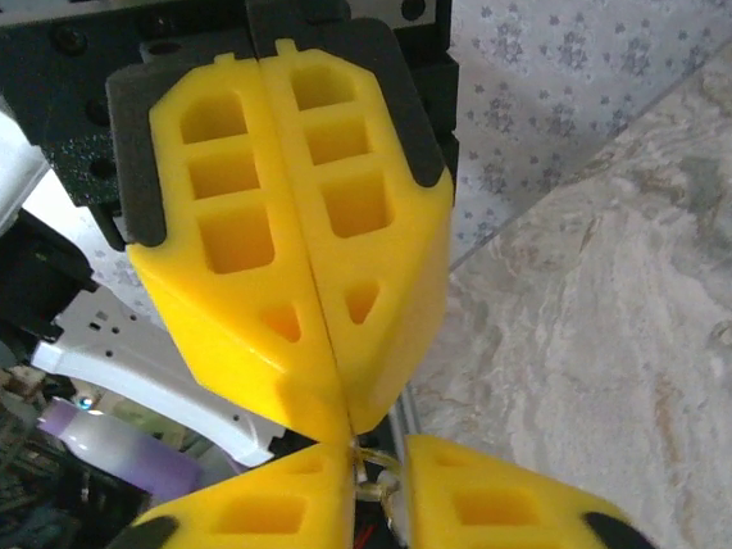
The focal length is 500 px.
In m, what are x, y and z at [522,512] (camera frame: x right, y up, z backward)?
(0.022, -0.033, -0.069)

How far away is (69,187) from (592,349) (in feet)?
1.41

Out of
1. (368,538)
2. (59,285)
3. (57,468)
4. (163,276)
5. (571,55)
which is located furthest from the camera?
(57,468)

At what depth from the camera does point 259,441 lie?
41.6 centimetres

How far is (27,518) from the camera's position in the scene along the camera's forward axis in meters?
2.55

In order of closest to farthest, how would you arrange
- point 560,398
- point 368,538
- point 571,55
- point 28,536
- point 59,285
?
point 59,285 < point 560,398 < point 368,538 < point 571,55 < point 28,536

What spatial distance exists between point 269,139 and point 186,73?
22mm

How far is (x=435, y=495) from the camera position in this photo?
69 millimetres

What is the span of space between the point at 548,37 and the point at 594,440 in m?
0.48

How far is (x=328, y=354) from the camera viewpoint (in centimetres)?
6.8

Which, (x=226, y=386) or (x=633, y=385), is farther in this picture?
(x=633, y=385)

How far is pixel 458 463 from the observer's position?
79mm

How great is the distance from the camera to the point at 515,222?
642 mm

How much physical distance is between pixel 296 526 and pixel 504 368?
18.03 inches

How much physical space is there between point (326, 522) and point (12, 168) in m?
0.26

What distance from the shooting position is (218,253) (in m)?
0.08

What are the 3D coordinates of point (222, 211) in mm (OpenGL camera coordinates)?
(-22, 10, -76)

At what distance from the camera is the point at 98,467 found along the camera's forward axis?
746mm

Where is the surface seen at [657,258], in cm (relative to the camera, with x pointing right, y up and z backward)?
(26.6, 1.5, -45.0)

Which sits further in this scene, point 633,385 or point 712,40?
point 712,40

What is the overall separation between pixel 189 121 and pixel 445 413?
48.2 cm

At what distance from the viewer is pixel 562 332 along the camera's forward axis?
1.562 feet

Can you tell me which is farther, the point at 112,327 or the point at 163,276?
the point at 112,327
